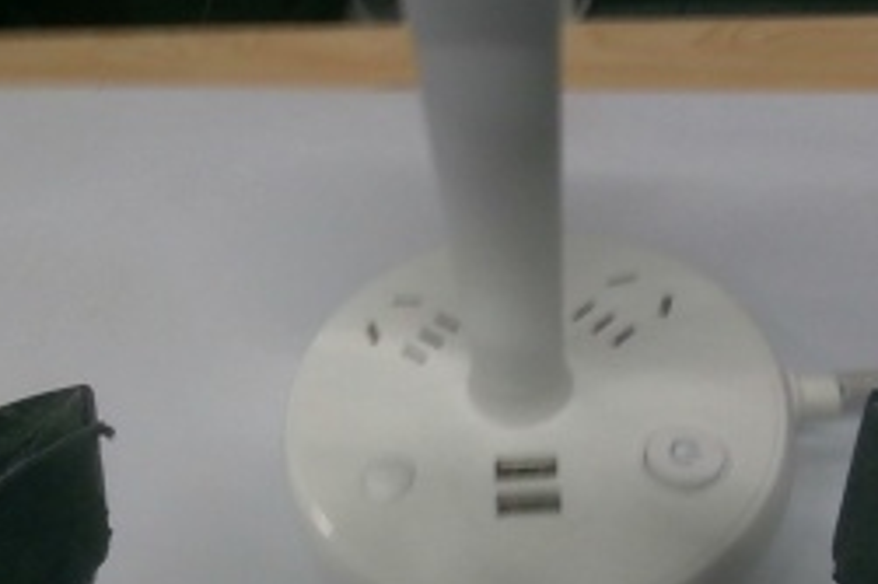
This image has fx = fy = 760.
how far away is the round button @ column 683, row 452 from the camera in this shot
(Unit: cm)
about 16.0 cm

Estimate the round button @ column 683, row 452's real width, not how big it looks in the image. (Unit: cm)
about 1.6 cm

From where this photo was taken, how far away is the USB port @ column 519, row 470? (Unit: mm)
about 166 mm

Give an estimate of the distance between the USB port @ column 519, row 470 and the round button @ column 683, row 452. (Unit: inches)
about 1.4 in

